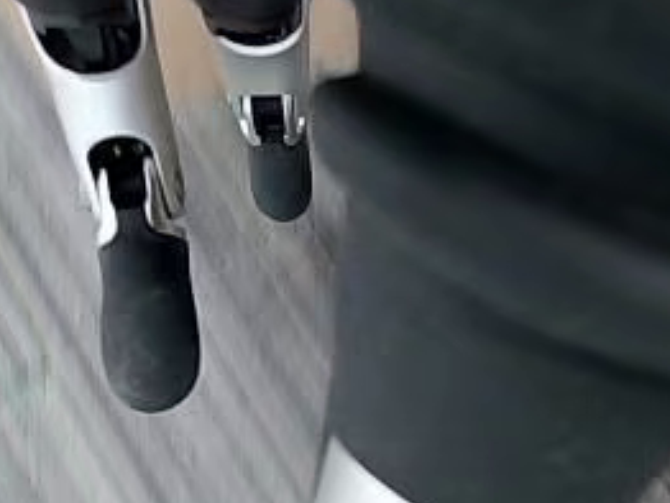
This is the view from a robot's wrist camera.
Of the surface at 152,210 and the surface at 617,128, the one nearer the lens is the surface at 617,128.
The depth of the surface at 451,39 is 5.4 cm.
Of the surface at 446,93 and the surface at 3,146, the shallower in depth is the surface at 446,93.
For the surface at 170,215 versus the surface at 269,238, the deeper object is the surface at 269,238.
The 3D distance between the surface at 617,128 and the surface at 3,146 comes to 68.9 cm.
